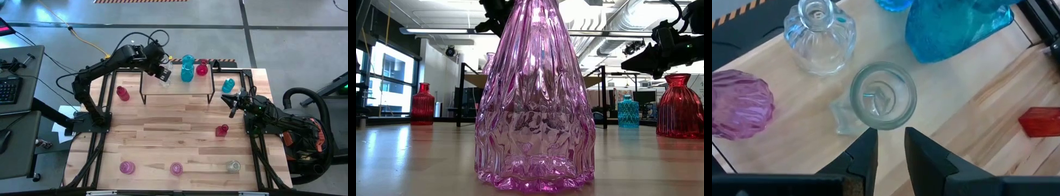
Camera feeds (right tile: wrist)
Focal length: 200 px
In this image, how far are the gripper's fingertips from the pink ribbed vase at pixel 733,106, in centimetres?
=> approx. 12.4 centimetres
